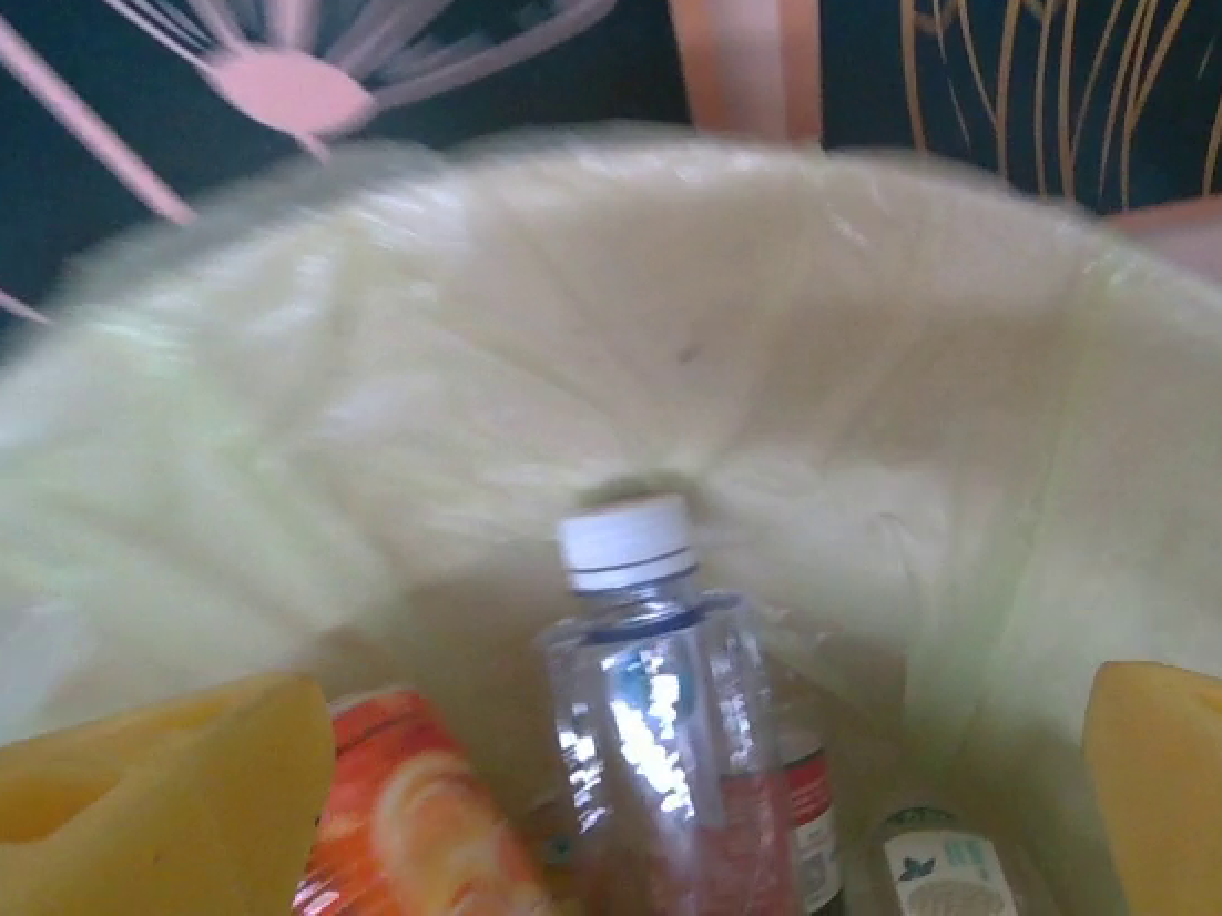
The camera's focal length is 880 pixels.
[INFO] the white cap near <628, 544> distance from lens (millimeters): 211
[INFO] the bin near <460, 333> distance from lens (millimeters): 168
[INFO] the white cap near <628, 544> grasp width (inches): 0.8
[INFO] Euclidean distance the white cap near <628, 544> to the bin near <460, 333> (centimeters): 7.0
